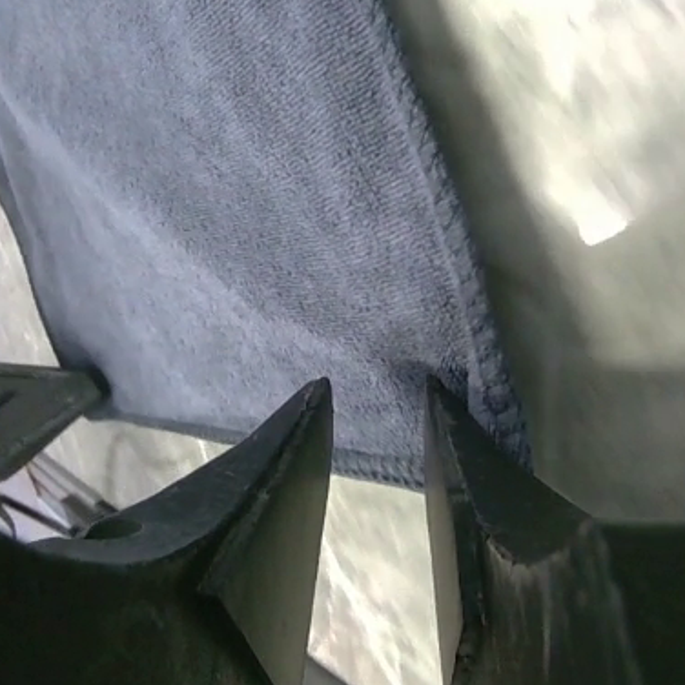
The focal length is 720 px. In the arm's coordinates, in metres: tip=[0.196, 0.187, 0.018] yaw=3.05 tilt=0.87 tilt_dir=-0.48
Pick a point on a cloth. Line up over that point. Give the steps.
Cloth: at (163, 50)
Spot straight below the gripper: (405, 381)
Gap right in the picture ≈ -0.089 m
Gap up in the picture ≈ 0.054 m
Picture right, in the arm's axes = (cos(yaw), sin(yaw)) = (cos(3.05), sin(3.05)) = (-0.996, 0.091)
Picture up, in the arm's axes = (-sin(yaw), cos(yaw)) = (-0.091, -0.996)
Move = gap right × picture right + gap up × picture up = -0.089 × (-0.996, 0.091) + 0.054 × (-0.091, -0.996) = (0.084, -0.062) m
New position = tip + move = (0.196, 0.187) + (0.084, -0.062) = (0.280, 0.125) m
Distance to move = √(0.084² + (-0.062)²) = 0.104 m
Lined up to begin with (within 0.02 m)? 0.104 ≥ 0.02, so no
